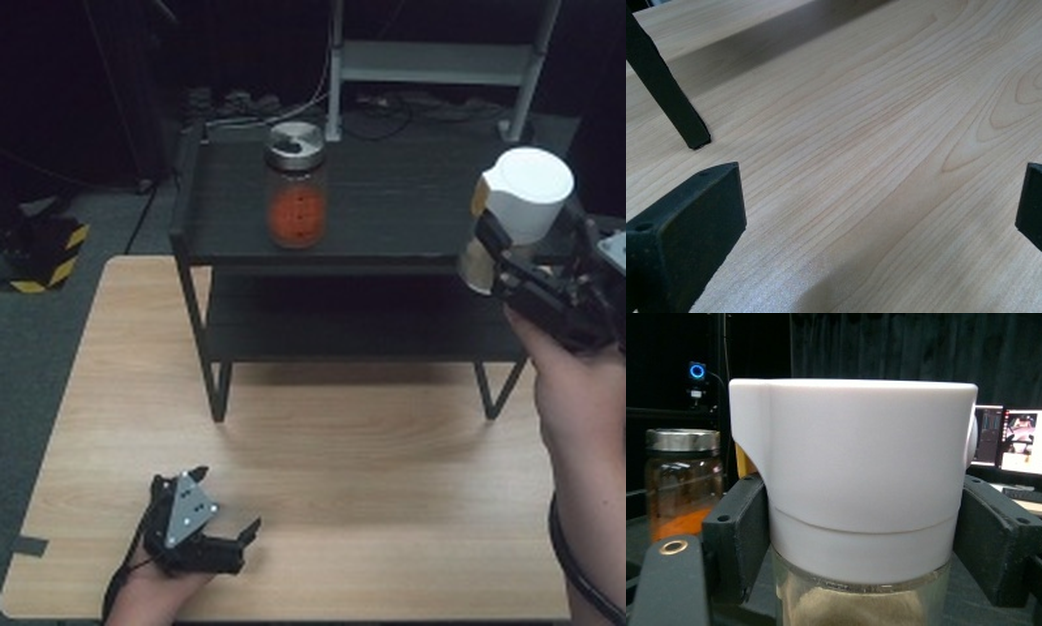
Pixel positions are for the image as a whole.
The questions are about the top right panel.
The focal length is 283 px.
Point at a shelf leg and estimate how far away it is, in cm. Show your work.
Position in the image: (659, 84)
Edge pixels: (640, 76), (663, 59)
Apparent size = √((663 - 640)² + (76 - 59)²) = 29 px
True size ≈ 2.1 cm
Depth = focal length × true size / apparent size = 283 × 2.1 / 29 = 20.5 cm
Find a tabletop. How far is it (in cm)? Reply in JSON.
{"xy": [868, 130], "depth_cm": 26.2}
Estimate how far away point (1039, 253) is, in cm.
17.5
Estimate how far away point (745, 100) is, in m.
0.31
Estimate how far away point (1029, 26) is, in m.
0.35
